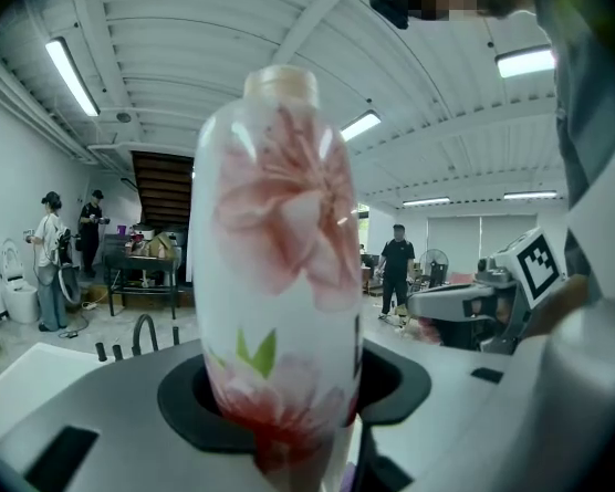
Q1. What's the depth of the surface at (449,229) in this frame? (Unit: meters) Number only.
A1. 4.82

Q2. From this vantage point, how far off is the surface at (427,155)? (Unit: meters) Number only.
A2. 2.43

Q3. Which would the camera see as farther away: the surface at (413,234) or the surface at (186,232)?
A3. surface at (413,234)

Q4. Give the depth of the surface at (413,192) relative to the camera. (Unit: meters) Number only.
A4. 4.22

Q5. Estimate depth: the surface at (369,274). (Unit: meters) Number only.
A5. 5.05

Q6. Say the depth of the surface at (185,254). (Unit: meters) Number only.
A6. 3.04

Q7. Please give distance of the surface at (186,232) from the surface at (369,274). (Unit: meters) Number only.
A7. 5.14

